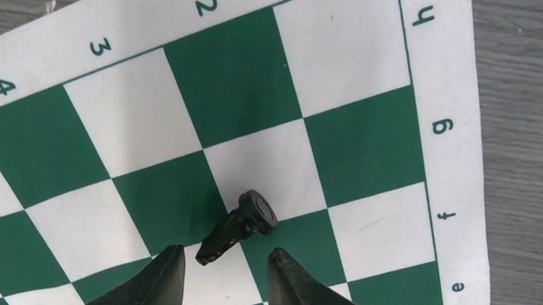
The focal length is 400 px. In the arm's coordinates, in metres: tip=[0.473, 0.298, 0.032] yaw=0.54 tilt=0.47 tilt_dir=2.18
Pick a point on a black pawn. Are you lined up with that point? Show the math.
Black pawn: pixel (253, 218)
Spot straight below the gripper: (223, 250)
Error right in the picture ≈ 0.010 m
Error up in the picture ≈ 0.014 m
Picture right, in the arm's axes = (cos(yaw), sin(yaw)) = (cos(0.54), sin(0.54)) = (0.858, 0.514)
Picture up, in the arm's axes = (-sin(yaw), cos(yaw)) = (-0.514, 0.858)
Move = error right * picture right + error up * picture up = 0.010 * (0.858, 0.514) + 0.014 * (-0.514, 0.858) = (0.001, 0.017) m
Goal = tip + move = (0.473, 0.298) + (0.001, 0.017) = (0.474, 0.315) m
Distance to move = sqrt(0.001^2 + 0.017^2) = 0.017 m
Lined up (within 0.02 m)? 0.017 < 0.02, so yes
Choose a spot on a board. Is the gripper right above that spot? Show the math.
Board: pixel (59, 154)
Spot straight below the gripper: (223, 250)
Error right in the picture ≈ -0.061 m
Error up in the picture ≈ 0.034 m
Picture right, in the arm's axes = (cos(yaw), sin(yaw)) = (cos(0.54), sin(0.54)) = (0.858, 0.514)
Picture up, in the arm's axes = (-sin(yaw), cos(yaw)) = (-0.514, 0.858)
Move = error right * picture right + error up * picture up = -0.061 * (0.858, 0.514) + 0.034 * (-0.514, 0.858) = (-0.070, -0.002) m
Goal = tip + move = (0.473, 0.298) + (-0.070, -0.002) = (0.403, 0.296) m
Distance to move = sqrt((-0.070)^2 + (-0.002)^2) = 0.070 m
Lined up (within 0.02 m)? 0.070 >= 0.02, so no
